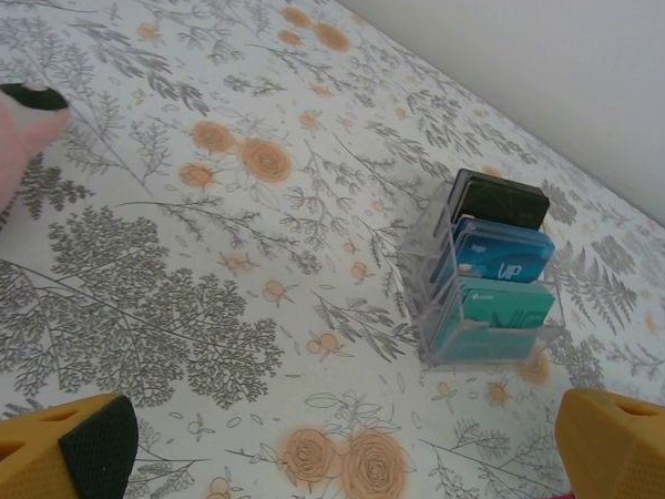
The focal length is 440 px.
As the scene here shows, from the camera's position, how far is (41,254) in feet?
0.740

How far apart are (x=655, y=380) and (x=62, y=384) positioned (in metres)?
0.493

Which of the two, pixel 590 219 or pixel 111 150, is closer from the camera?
pixel 111 150

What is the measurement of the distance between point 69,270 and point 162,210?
6.3 cm

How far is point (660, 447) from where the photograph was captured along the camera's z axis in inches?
2.55

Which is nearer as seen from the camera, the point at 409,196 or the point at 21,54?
the point at 21,54

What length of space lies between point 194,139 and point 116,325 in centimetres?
14.3

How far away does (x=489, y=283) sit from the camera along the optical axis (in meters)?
0.294

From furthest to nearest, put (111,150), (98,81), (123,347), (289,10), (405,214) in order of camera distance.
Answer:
1. (289,10)
2. (405,214)
3. (98,81)
4. (111,150)
5. (123,347)

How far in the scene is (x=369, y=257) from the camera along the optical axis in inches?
12.87

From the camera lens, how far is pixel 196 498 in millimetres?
204

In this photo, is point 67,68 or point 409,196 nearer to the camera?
point 67,68

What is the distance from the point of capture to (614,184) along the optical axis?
25.47 inches

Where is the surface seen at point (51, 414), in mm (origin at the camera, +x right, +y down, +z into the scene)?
(-53, 31, 81)

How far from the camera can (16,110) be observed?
19.1cm

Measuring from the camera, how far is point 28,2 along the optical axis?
0.299 metres

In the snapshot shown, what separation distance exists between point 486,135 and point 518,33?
5.65 inches

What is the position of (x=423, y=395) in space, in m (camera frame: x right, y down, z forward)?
(0.061, 0.097, 0.289)

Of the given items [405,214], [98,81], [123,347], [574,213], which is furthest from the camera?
[574,213]

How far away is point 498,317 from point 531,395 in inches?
3.21

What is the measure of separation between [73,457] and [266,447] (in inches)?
6.69

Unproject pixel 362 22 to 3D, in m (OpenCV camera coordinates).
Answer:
(0.035, -0.259, 0.496)

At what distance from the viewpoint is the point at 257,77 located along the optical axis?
1.209 ft
